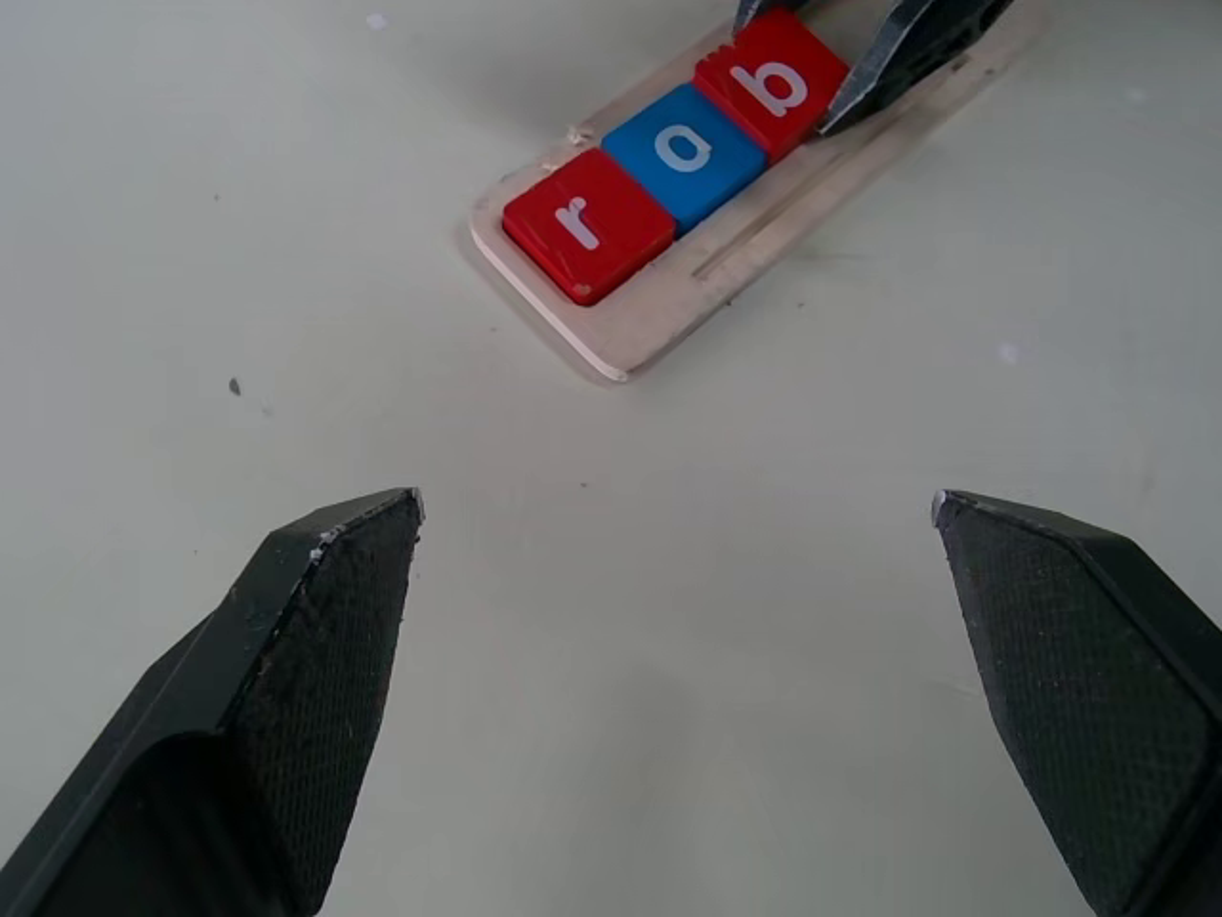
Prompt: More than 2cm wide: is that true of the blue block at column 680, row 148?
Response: yes

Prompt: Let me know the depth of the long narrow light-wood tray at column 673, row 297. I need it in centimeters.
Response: That's 17.2cm.

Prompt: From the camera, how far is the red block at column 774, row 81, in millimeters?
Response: That's 186mm.

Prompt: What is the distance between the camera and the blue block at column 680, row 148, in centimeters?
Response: It's about 17.9cm away.

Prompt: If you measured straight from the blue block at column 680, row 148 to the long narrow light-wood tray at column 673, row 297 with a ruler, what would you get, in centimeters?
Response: Approximately 3.8cm.

